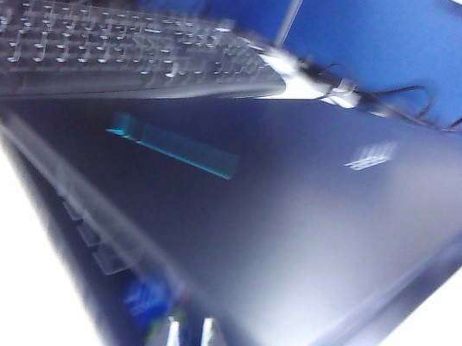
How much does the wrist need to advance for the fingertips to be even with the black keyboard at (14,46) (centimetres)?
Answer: 23.3
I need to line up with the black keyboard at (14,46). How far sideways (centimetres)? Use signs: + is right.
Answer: -15.3
